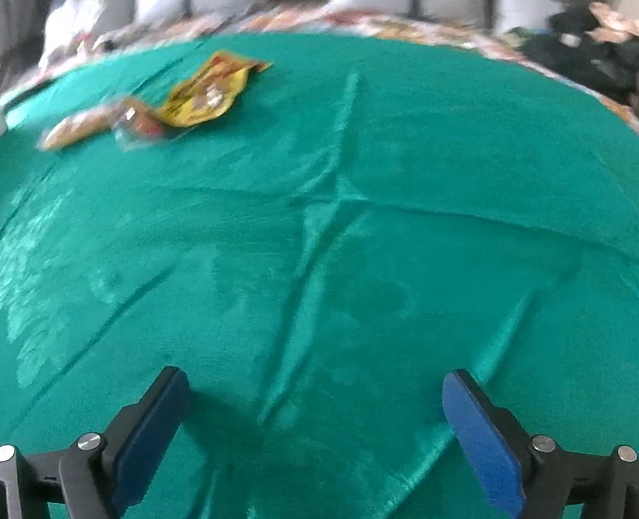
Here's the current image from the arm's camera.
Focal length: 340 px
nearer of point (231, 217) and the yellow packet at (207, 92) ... Point (231, 217).
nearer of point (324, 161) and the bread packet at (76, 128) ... Point (324, 161).
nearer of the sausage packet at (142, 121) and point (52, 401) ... Point (52, 401).
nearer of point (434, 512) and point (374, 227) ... Point (434, 512).
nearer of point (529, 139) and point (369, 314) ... Point (369, 314).
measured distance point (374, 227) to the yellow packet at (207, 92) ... 181 mm.
